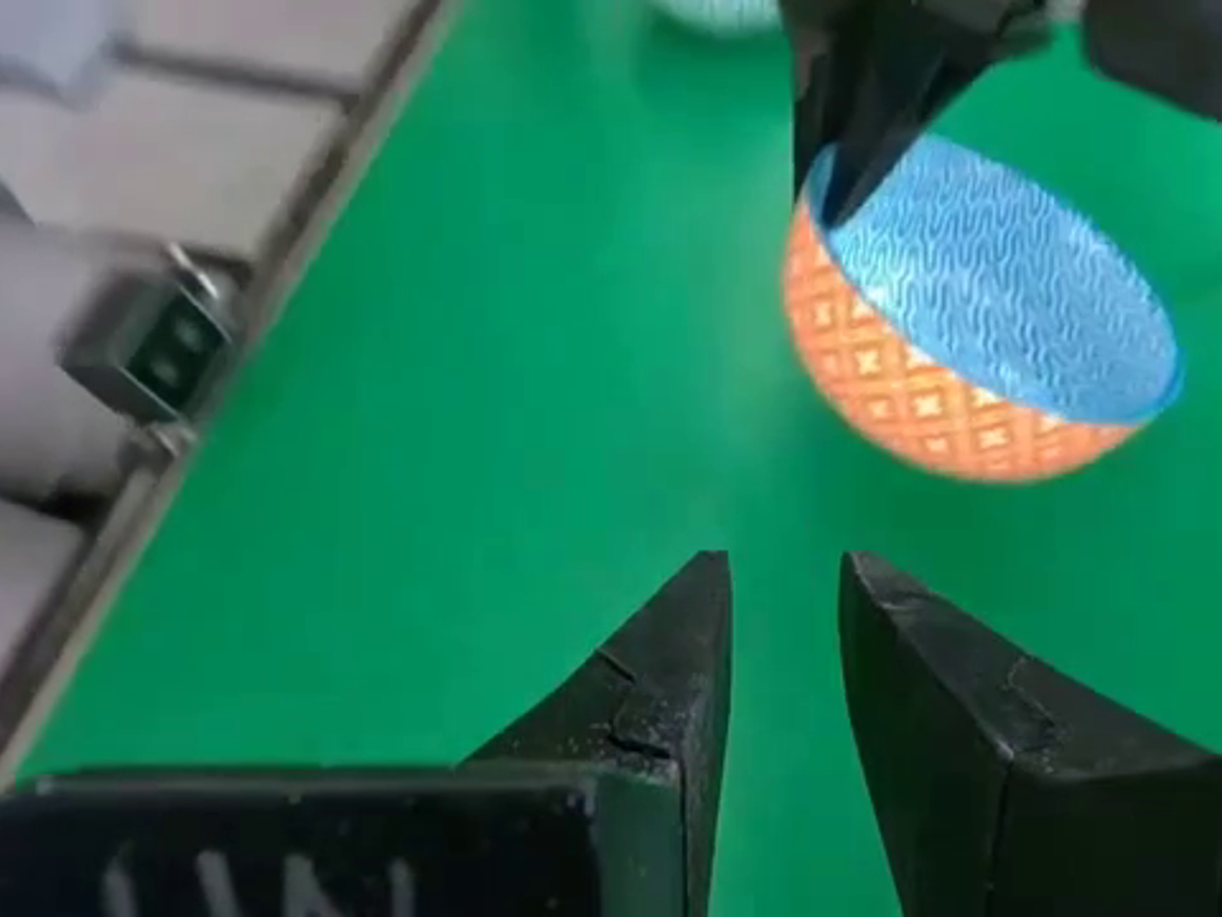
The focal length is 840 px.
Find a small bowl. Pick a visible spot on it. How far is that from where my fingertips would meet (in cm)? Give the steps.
Where the fingertips would meet: pixel (805, 604), depth ~ 10.9 cm
Small bowl: pixel (978, 322), depth ~ 27.8 cm
Ahead = object depth - fingertip depth = 27.8 - 10.9 = 16.9 cm
Right of the fingertips ~ 7.4 cm
Down from the fingertips ~ -6.5 cm
Distance = sqrt(ahead**2 + right**2 + down**2) = sqrt(16.9**2 + 7.4**2 + (-6.5)**2) = 19.6 cm
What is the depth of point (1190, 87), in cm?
16.8
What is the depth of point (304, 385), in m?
0.354
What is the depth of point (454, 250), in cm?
39.3
